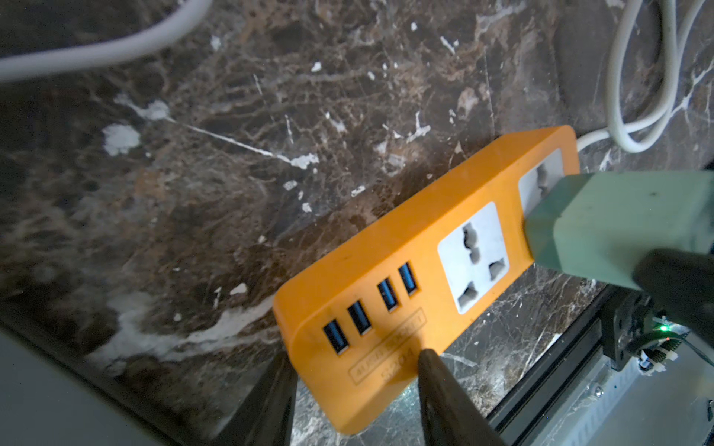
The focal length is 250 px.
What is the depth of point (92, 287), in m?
0.077
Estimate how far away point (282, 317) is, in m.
0.084
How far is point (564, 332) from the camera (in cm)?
20.8
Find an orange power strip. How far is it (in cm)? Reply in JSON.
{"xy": [395, 293], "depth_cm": 8.8}
